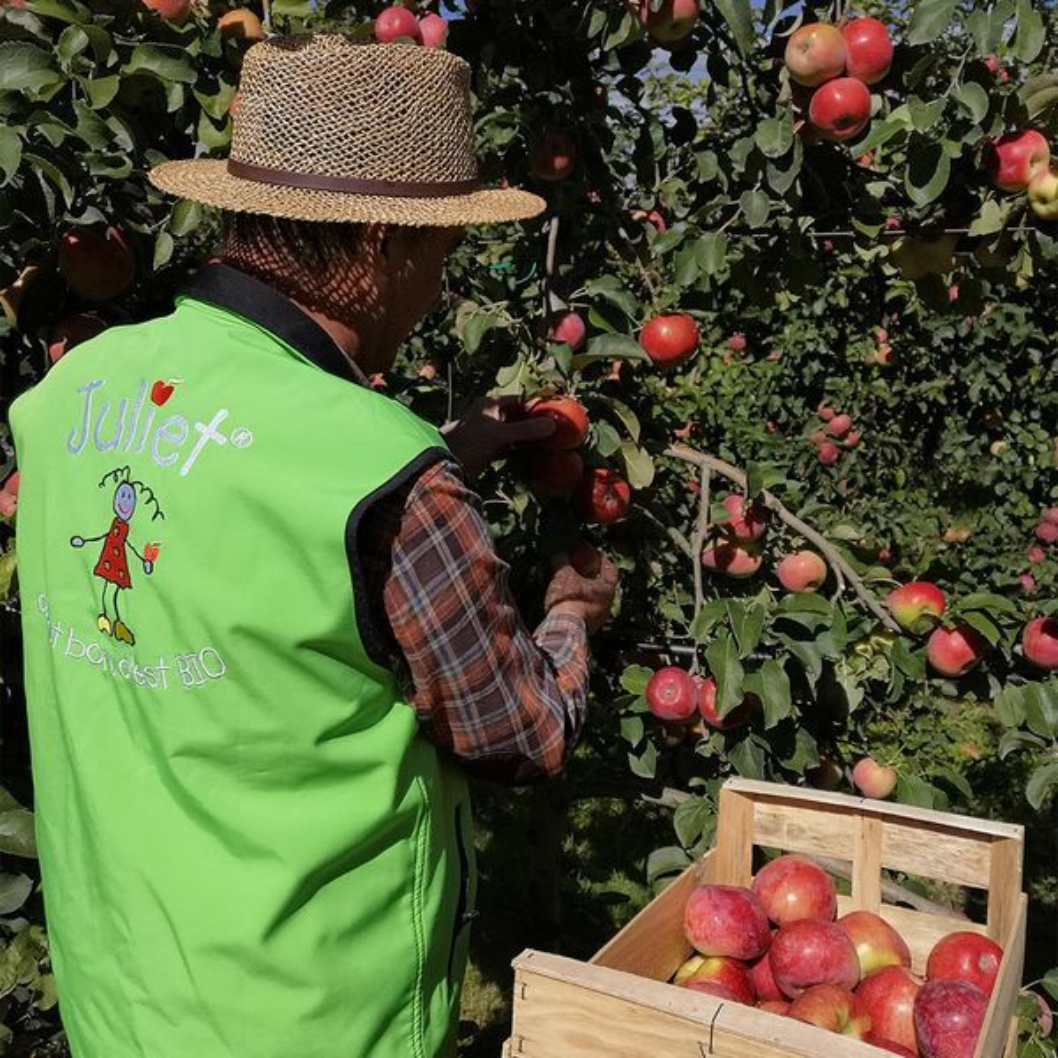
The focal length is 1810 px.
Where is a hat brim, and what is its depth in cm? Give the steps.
Position in the image: (339, 205)
Endpoints: (149, 177), (540, 212)
Apparent size = sqrt((540 - 149)**2 + (212 - 177)**2) = 393 px
Actual size ~ 31.8 cm
Distance = focal length * actual size / apparent size = 1810 * 31.8 / 393 = 146.5 cm
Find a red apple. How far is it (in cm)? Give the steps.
Position in the image: (812, 956)
Endpoints: (769, 954), (857, 960)
Apparent size = sqrt((857 - 769)**2 + (960 - 954)**2) = 88 px
Actual size ~ 8.0 cm
Distance = focal length * actual size / apparent size = 1810 * 8.0 / 88 = 164.5 cm
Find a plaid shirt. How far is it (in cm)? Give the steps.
Position in the image: (469, 633)
Endpoints: (395, 492), (543, 771)
Apparent size = sqrt((543 - 395)**2 + (771 - 492)**2) = 316 px
Actual size ~ 24.2 cm
Distance = focal length * actual size / apparent size = 1810 * 24.2 / 316 = 138.6 cm
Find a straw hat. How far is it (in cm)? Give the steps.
Position in the image: (351, 140)
Endpoints: (154, 168), (542, 200)
Apparent size = sqrt((542 - 154)**2 + (200 - 168)**2) = 389 px
Actual size ~ 31.9 cm
Distance = focal length * actual size / apparent size = 1810 * 31.9 / 389 = 148.4 cm
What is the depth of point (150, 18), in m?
1.969
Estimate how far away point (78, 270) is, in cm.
200.0
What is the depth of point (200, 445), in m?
1.361
